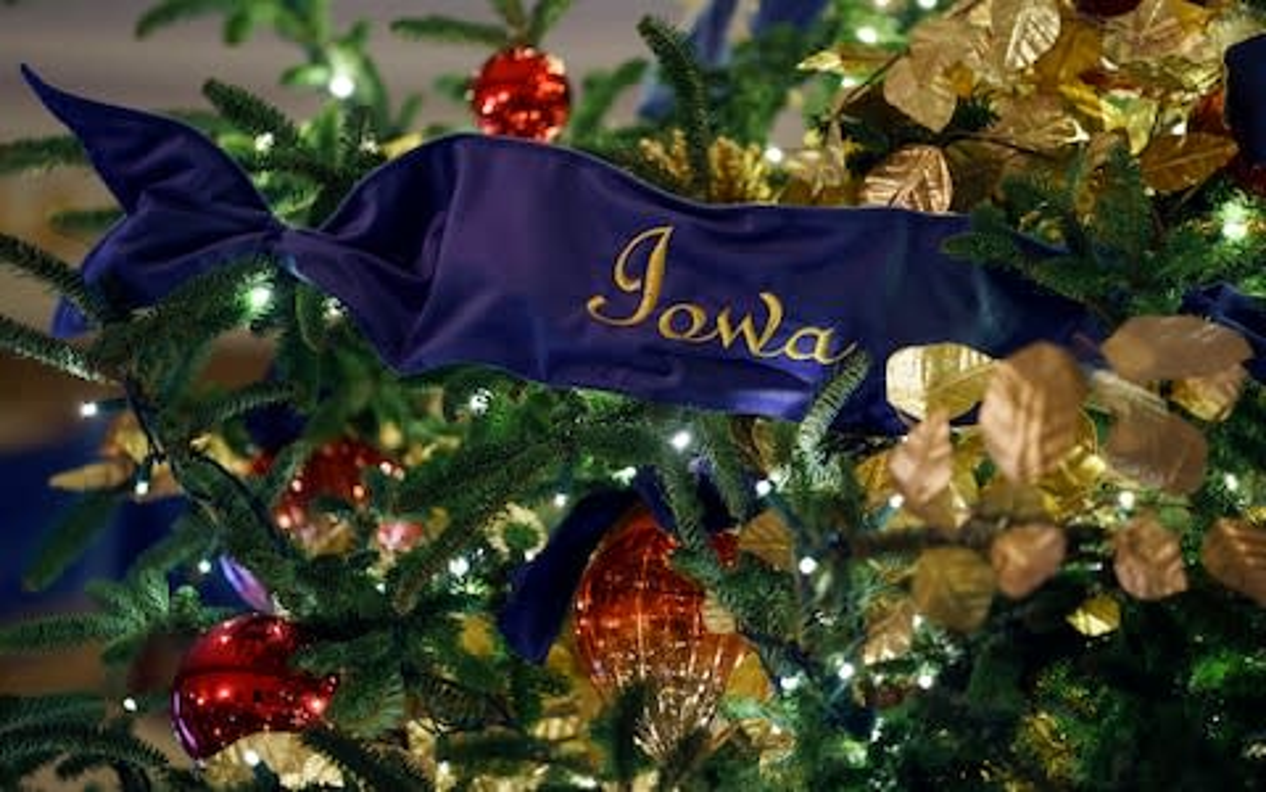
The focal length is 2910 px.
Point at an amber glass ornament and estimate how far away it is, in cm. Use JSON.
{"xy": [652, 632], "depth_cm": 142.9}
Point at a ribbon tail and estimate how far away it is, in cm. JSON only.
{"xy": [156, 201], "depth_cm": 134.3}
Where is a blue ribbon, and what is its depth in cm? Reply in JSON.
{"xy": [565, 270], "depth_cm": 132.3}
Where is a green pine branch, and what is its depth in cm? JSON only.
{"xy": [684, 93], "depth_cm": 144.0}
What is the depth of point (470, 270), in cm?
132.0
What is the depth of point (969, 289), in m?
1.337
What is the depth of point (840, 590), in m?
1.227
